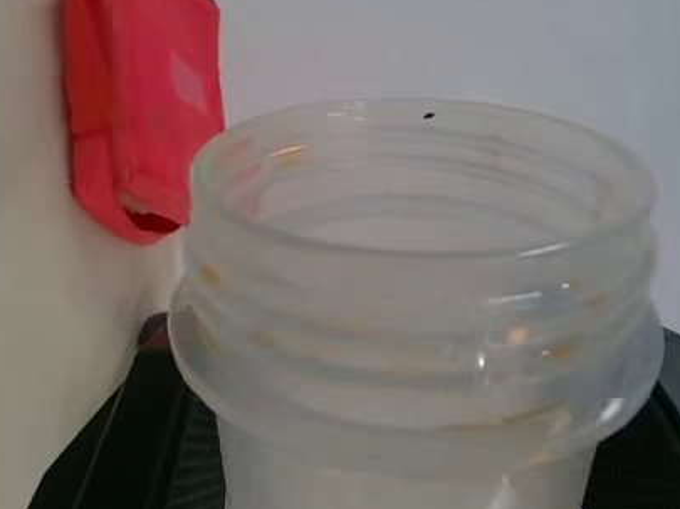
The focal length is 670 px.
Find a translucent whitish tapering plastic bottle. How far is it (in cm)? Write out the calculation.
Location: (373, 456)
Opposite edges: (192, 383), (652, 383)
Size in the image = 652 − 192 = 460 px
Real size ≈ 4.8 cm
Depth = focal length × real size ÷ size in the image = 670 × 4.8 ÷ 460 = 7.0 cm
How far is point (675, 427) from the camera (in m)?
0.064
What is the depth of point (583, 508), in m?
0.079
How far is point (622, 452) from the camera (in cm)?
7.2
